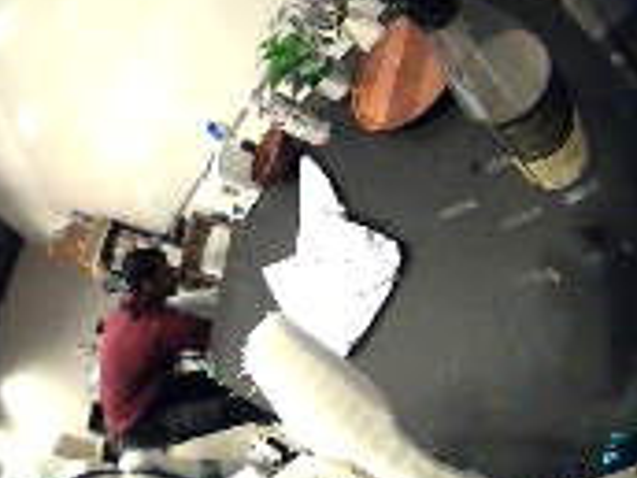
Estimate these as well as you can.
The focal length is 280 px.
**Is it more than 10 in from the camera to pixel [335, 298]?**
yes

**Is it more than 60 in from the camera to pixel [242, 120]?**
no

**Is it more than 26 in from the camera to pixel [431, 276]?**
no

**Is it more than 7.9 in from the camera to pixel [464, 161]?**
yes

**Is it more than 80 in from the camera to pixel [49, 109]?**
no

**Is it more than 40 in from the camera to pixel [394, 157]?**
no

